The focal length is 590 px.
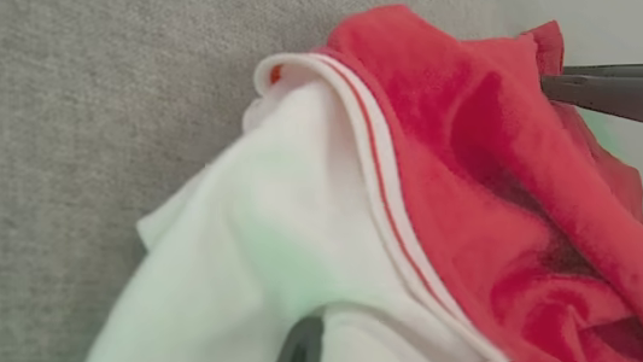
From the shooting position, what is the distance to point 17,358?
0.306ft

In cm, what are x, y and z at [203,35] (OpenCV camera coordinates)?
(-2.9, -3.5, 14.9)

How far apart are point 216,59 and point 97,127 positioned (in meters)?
0.041

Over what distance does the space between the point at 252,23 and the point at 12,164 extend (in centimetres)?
8.1

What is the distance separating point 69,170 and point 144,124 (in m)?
0.020

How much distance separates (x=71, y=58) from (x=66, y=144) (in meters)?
0.019

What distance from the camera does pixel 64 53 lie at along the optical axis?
4.77 inches

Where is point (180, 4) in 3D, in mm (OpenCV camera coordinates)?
(-34, -43, 149)

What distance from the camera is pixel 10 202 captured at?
10.2 centimetres

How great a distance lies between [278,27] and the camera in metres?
0.174

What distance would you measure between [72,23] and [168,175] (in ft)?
0.120

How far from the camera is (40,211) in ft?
0.345

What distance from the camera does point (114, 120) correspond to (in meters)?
0.123

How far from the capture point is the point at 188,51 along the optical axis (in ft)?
0.473

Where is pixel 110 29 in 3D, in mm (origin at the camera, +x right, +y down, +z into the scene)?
(-45, -32, 131)

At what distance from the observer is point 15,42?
0.115m

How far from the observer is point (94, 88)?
12.2 centimetres
